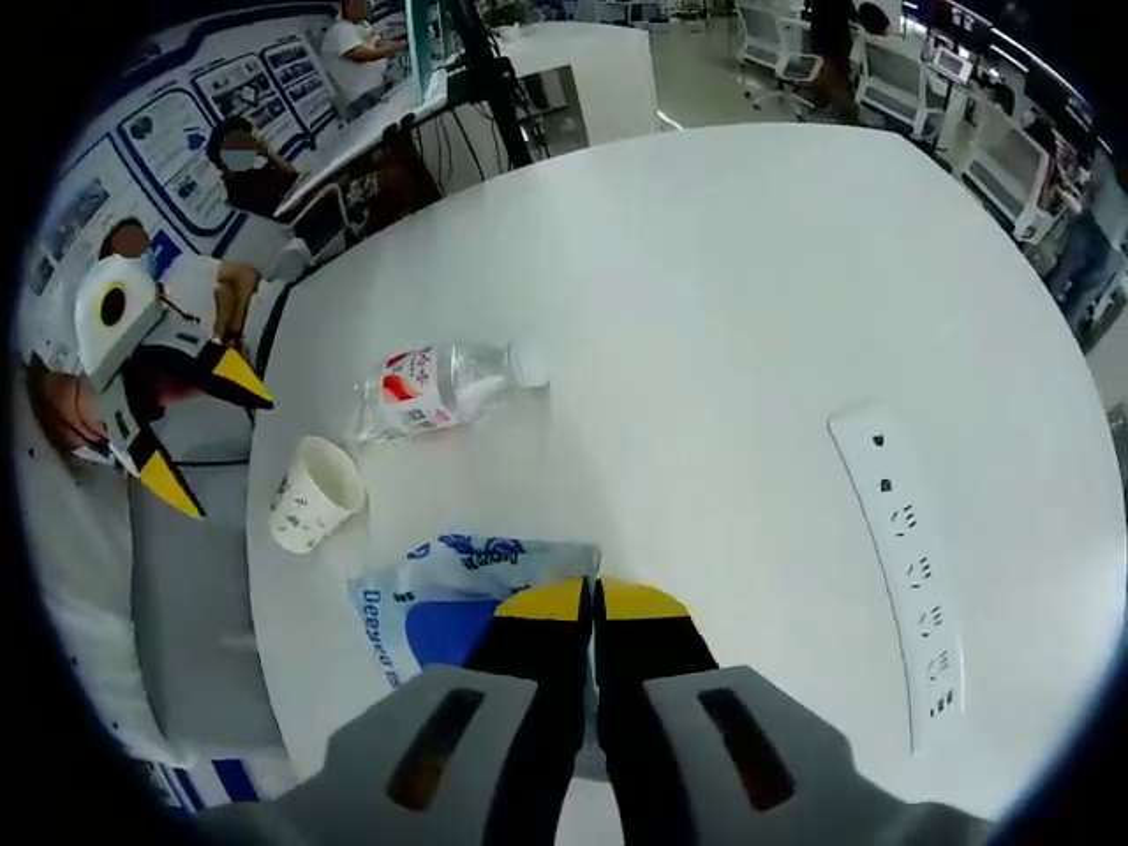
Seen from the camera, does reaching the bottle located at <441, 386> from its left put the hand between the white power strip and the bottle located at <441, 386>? no
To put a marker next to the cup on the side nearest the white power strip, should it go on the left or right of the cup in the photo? right
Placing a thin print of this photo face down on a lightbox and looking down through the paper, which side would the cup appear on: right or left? right
